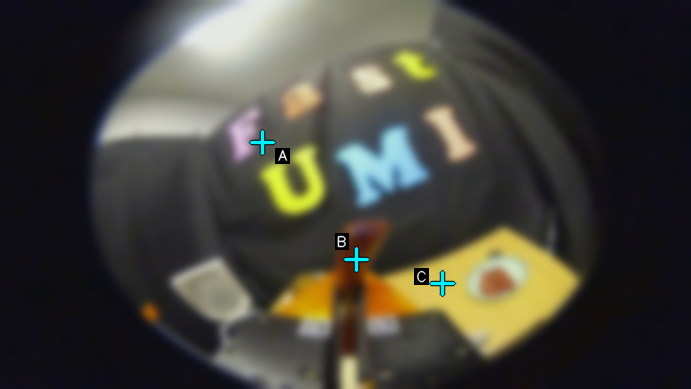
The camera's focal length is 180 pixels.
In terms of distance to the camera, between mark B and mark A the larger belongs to mark A.
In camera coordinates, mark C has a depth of 448 millimeters.
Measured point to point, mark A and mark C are 1112 millimeters apart.
